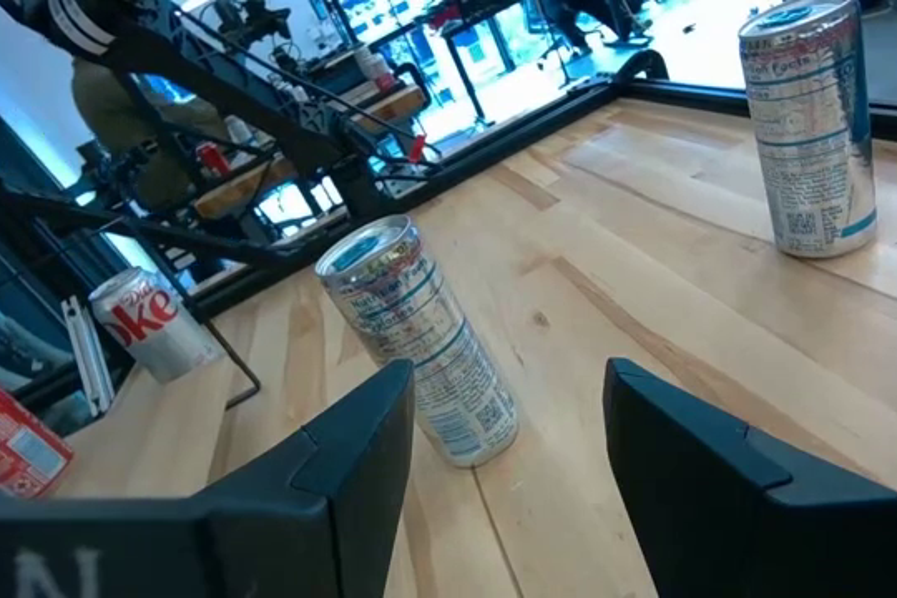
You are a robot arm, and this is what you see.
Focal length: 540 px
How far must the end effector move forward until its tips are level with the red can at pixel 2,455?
206 mm
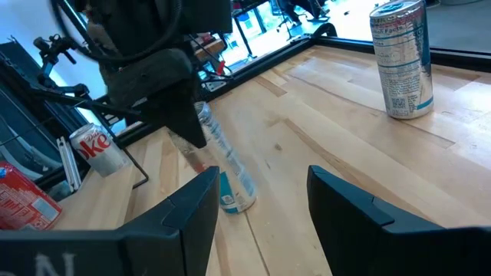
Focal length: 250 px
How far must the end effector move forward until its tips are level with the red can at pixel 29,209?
206 mm
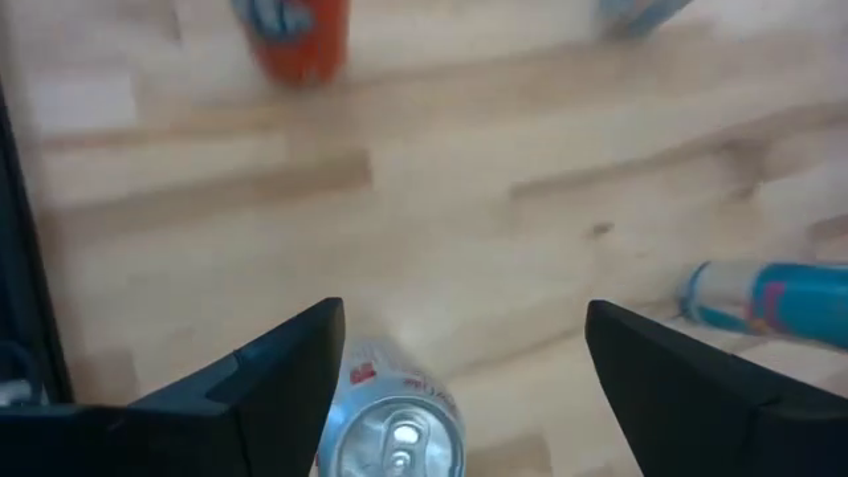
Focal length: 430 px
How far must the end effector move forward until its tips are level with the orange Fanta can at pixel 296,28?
146 mm
